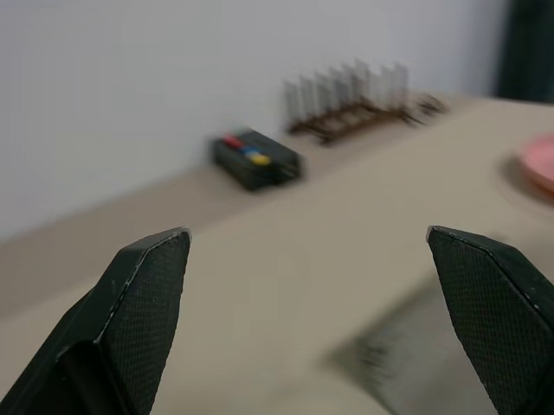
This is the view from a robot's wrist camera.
> Is the spot at pixel x=325, y=395 farther from the camera than the spot at pixel x=132, y=373, or is it the other way around?
The spot at pixel x=325, y=395.
> Can you tell how much farther the camera is from the spot at pixel x=322, y=143 than from the spot at pixel x=504, y=358?
54.3 cm.
> Estimate depth: the spot at pixel x=368, y=78.
72.4 cm.
> Say whether the spot at pixel x=495, y=325 sits closer to the lens than the spot at pixel x=310, y=97 does. Return a boolean.
True
> how far is it the spot at pixel x=132, y=373 to the spot at pixel x=322, y=143
57.7 cm.
> If you measured straight from the spot at pixel x=325, y=395 to the spot at pixel x=504, y=358 with a ruler, what would you get?
17.3 cm.
